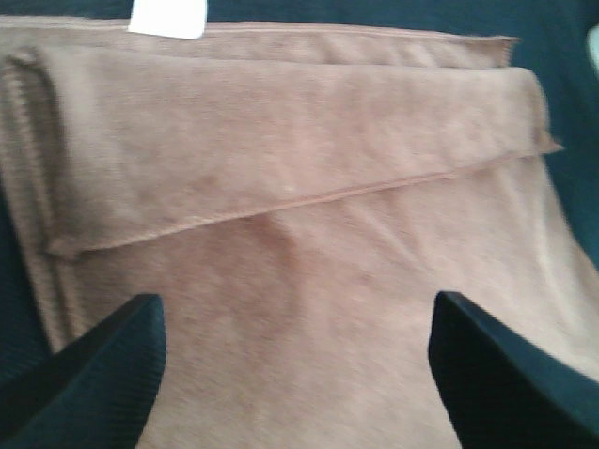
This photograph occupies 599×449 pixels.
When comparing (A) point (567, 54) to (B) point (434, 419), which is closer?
(B) point (434, 419)

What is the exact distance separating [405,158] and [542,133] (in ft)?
0.514

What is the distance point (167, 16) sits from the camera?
19.8 centimetres

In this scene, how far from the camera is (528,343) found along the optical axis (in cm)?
9.3

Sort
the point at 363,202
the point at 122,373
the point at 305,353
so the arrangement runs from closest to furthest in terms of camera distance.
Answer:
1. the point at 122,373
2. the point at 305,353
3. the point at 363,202

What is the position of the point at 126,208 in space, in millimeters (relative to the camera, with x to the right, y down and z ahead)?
(-63, -6, 170)

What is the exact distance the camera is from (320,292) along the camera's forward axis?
0.210 meters

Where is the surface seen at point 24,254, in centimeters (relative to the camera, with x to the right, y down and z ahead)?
(-8.7, 0.9, 14.9)

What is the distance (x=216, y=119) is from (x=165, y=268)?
69 mm

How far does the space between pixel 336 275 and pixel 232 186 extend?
6.4 centimetres

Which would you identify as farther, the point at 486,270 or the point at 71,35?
the point at 486,270

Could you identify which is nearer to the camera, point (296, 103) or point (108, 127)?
point (108, 127)

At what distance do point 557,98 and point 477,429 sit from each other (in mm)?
369

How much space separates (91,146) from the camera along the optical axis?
16.8cm

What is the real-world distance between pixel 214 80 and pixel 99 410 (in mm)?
154

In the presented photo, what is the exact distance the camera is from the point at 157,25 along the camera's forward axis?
19.4 centimetres

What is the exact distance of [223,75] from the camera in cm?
20.7

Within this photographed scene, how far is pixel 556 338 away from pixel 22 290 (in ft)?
0.989

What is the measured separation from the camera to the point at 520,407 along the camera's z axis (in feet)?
0.265

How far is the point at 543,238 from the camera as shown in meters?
0.324

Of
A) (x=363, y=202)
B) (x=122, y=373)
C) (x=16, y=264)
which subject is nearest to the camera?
(x=122, y=373)

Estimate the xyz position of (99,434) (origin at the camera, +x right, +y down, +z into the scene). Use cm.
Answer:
(-3.6, 3.7, 8.5)

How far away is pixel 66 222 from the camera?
157 millimetres
